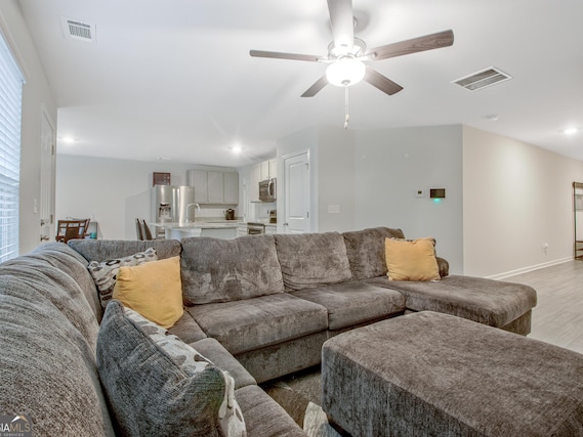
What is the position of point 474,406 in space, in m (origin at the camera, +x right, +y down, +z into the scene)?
(0.61, 0.62, 0.99)

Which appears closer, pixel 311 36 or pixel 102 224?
pixel 311 36

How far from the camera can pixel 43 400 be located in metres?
0.41

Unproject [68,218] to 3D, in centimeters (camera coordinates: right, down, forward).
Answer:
(-486, 0, 656)

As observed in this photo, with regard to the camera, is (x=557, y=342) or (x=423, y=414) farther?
(x=557, y=342)

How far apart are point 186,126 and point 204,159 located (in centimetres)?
270

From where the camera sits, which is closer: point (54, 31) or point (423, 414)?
point (423, 414)

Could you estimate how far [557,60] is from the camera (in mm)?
2579

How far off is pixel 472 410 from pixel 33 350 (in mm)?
1199

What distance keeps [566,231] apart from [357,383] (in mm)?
7989

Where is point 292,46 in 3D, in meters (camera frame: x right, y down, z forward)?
(0.01, -1.37, 2.38)

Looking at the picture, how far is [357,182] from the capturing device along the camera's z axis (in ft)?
15.9

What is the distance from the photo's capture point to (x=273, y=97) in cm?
339

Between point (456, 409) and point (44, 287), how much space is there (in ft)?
4.40

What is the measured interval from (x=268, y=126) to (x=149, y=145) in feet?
8.82

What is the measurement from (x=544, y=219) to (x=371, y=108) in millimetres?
4851

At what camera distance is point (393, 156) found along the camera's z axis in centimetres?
470

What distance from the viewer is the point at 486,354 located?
4.25ft

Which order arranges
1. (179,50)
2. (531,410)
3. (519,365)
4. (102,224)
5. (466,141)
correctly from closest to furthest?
(531,410) → (519,365) → (179,50) → (466,141) → (102,224)

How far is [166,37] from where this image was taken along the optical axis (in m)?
2.24

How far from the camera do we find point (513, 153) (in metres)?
5.24

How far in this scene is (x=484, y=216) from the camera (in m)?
4.65

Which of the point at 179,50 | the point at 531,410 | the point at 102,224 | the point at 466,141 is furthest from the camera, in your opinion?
the point at 102,224
